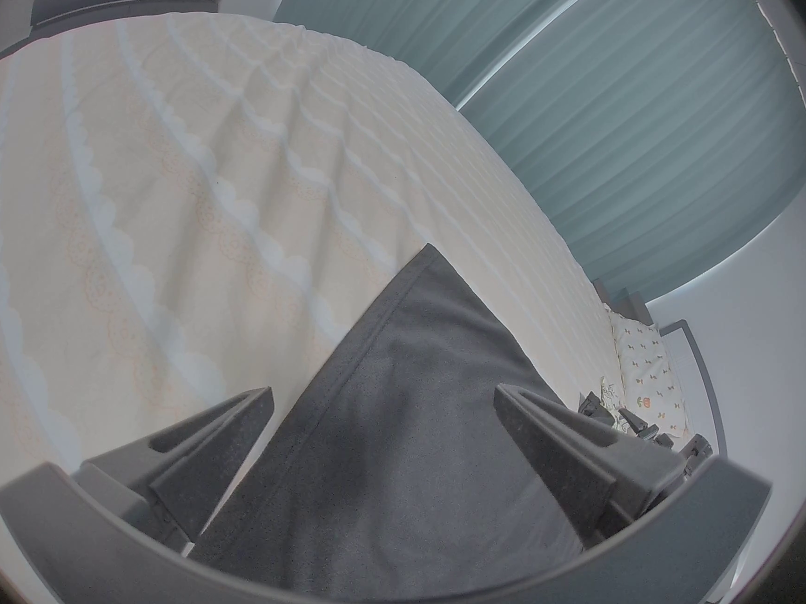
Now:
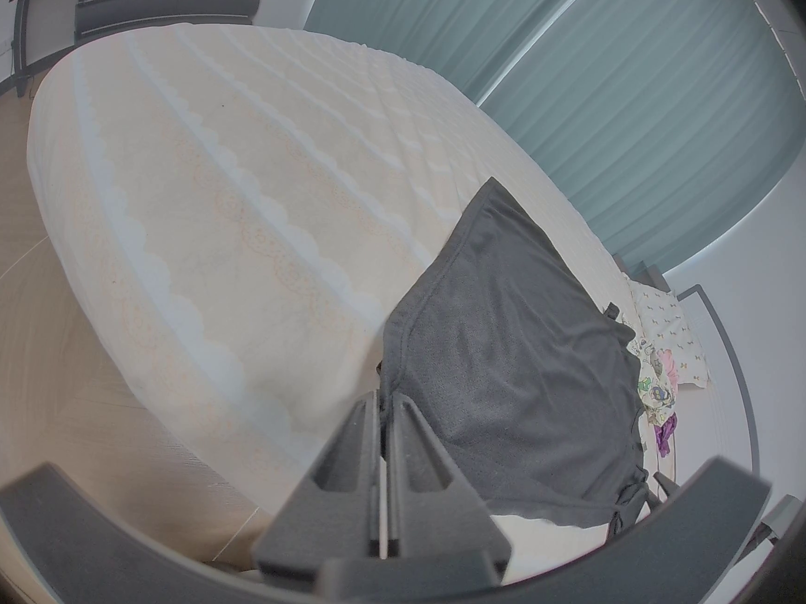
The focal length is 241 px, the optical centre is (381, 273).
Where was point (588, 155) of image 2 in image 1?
[579, 170]
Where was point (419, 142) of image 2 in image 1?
[266, 198]
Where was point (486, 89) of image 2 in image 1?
[470, 89]
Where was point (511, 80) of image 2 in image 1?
[499, 80]
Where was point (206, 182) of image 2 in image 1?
out of view
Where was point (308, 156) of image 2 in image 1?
out of view
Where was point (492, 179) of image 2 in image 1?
[427, 250]
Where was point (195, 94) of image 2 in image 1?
out of view
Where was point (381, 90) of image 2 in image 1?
[263, 91]
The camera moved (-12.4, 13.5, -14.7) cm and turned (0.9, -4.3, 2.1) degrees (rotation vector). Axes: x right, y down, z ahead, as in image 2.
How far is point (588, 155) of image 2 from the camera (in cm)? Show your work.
In image 1: (579, 170)
Lens distortion: too large to triangulate
Depth by eye ≈ 110.2 cm
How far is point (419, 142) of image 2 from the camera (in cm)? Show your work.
In image 1: (266, 198)
Lens distortion: too large to triangulate
Depth by eye ≈ 31.2 cm
